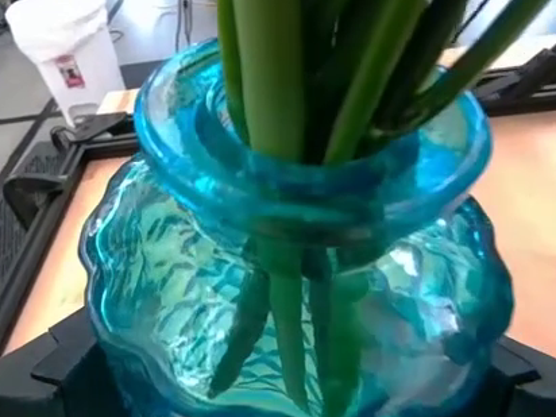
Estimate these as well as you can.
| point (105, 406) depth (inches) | 2.6 |
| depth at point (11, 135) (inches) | 89.1 |
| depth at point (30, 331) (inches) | 13.8 |
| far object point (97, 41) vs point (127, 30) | point (127, 30) |
